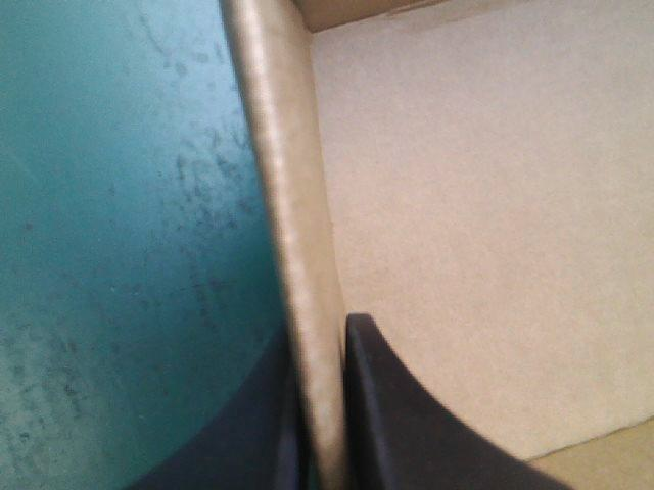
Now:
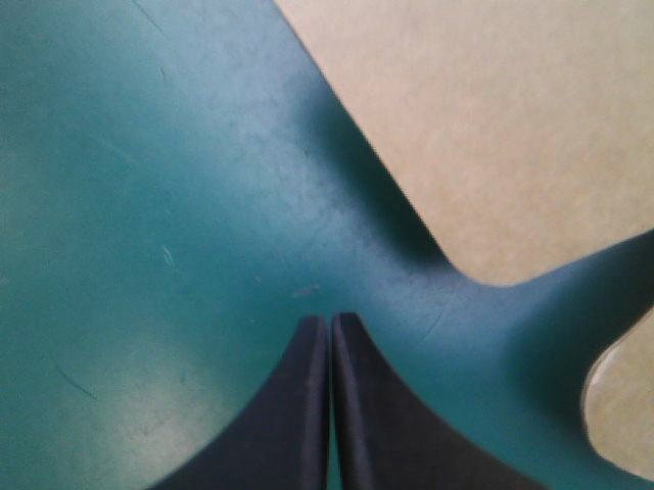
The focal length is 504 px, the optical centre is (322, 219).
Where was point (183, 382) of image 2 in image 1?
out of view
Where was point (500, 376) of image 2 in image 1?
out of view
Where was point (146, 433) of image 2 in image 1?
out of view
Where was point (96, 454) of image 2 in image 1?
out of view
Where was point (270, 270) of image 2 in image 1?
out of view
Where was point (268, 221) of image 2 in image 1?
out of view
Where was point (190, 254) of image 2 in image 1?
out of view
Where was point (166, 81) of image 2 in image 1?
out of view
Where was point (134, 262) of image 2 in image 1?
out of view
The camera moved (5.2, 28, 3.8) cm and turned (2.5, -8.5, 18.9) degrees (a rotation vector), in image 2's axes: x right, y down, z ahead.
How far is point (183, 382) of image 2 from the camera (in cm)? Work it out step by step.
Match in image 1: out of view, so can't triangulate
Depth ≈ 17.0 cm
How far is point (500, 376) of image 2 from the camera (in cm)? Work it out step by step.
Match in image 1: out of view, so can't triangulate
Depth ≈ 17.1 cm
